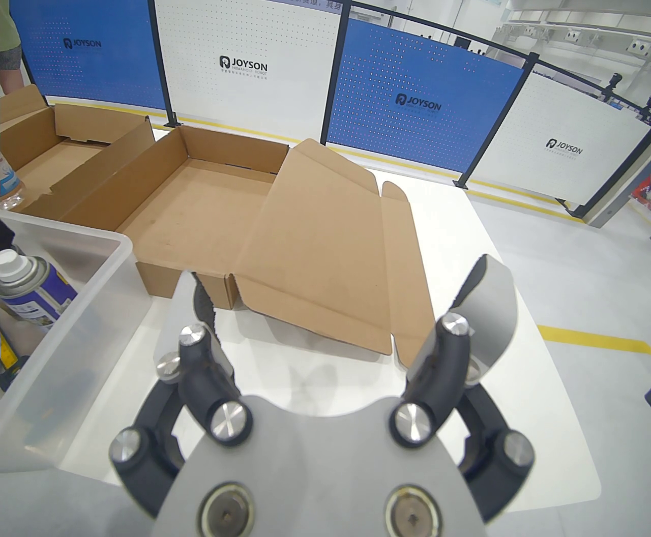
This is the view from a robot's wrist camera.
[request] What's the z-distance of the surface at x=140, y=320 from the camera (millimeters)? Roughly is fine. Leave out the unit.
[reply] 260
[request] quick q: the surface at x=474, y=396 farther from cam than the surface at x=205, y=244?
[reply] No
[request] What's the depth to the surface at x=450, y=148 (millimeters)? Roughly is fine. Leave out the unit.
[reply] 2285
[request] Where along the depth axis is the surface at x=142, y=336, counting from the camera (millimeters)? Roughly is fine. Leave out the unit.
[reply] 253
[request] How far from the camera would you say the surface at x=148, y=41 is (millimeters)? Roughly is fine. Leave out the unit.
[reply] 1855
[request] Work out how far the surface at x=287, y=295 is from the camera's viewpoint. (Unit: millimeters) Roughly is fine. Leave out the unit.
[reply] 263
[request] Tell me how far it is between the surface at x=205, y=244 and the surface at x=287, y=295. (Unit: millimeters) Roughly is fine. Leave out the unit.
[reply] 169
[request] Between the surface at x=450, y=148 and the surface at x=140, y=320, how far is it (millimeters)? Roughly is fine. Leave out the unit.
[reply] 2698
